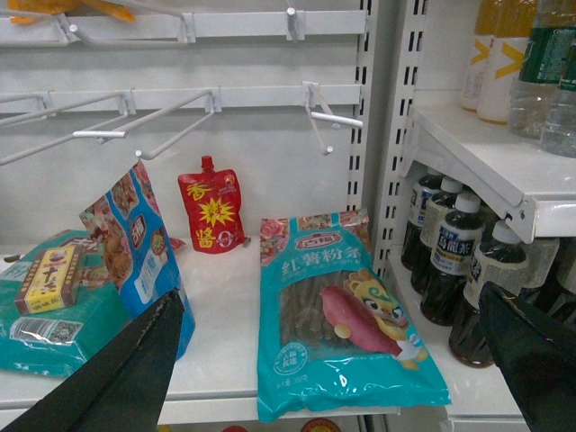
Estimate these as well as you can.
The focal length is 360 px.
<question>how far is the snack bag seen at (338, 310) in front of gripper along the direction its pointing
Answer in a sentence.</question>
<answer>To be level with the snack bag seen at (338, 310), the gripper must still advance 256 mm.</answer>
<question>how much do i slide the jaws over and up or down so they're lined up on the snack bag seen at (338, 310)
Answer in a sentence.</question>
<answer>To point right at the snack bag seen at (338, 310), I need to shift 48 mm right and 251 mm down.</answer>
